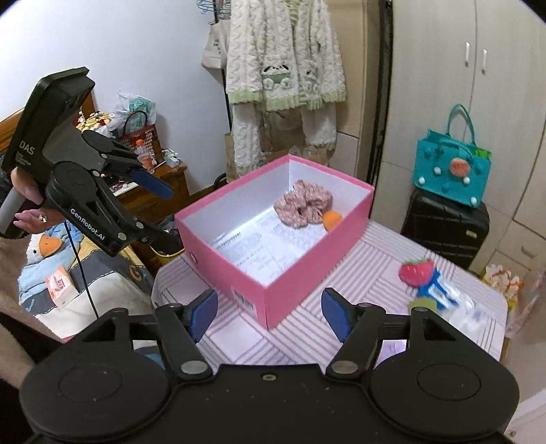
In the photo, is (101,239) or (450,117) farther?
(450,117)

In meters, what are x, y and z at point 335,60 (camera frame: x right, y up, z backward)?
(0.299, 0.788, -0.913)

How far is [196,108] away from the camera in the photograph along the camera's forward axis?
4.472ft

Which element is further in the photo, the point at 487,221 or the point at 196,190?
the point at 196,190

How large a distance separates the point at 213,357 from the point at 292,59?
3.420ft

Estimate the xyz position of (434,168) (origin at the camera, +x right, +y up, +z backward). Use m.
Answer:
(0.611, 0.254, -0.769)

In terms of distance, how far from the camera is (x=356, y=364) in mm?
56

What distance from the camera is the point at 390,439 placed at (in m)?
0.032

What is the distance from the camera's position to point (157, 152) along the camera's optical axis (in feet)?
3.627

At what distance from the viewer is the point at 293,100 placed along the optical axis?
939mm

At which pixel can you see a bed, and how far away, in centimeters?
[68, 280], 66.0 centimeters

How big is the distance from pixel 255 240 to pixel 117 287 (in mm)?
533

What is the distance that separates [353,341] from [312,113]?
1.303m

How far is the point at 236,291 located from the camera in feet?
1.123

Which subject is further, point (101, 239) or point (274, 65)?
point (274, 65)

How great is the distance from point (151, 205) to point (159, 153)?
0.257m

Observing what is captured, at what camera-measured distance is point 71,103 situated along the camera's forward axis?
143mm

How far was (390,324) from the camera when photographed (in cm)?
8.0
